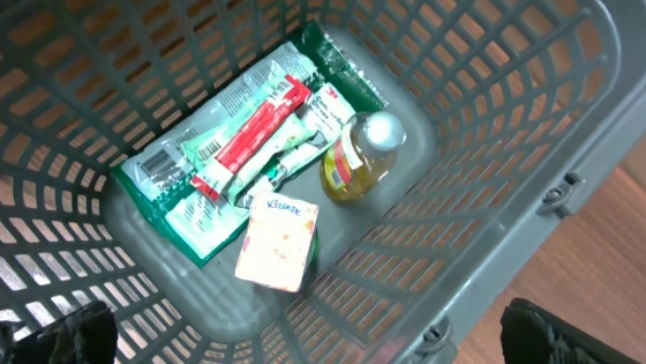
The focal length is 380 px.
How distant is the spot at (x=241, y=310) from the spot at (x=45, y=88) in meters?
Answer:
0.263 meters
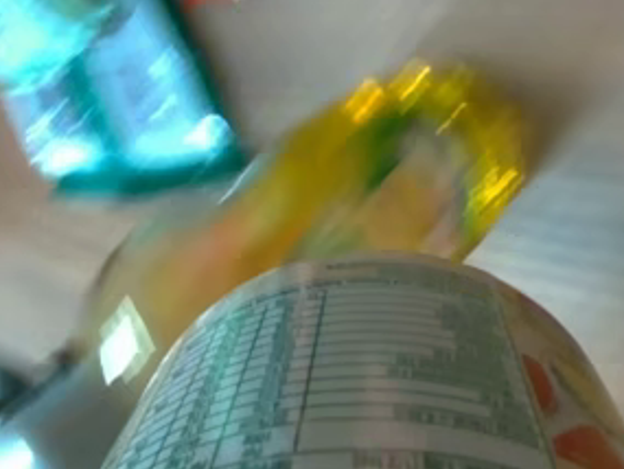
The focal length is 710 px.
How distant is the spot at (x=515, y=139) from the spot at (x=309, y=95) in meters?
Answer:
0.084 meters
